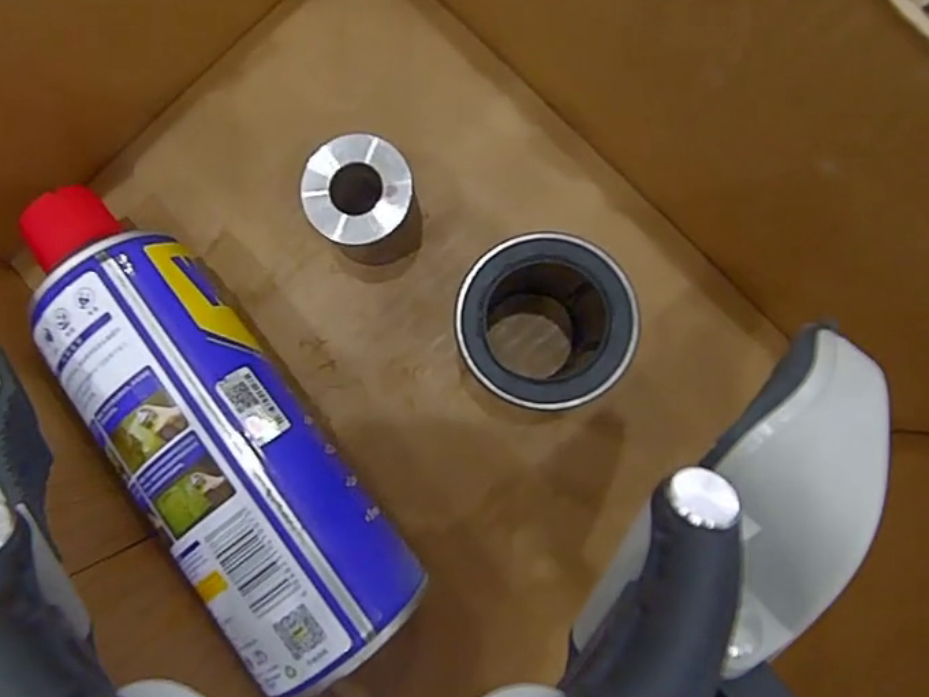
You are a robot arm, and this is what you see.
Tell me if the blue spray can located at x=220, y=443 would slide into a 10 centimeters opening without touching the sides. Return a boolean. true
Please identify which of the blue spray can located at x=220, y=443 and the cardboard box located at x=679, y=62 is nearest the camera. the cardboard box
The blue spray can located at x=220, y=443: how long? 19.5 centimeters
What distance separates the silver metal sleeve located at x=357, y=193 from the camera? 23.0 centimeters
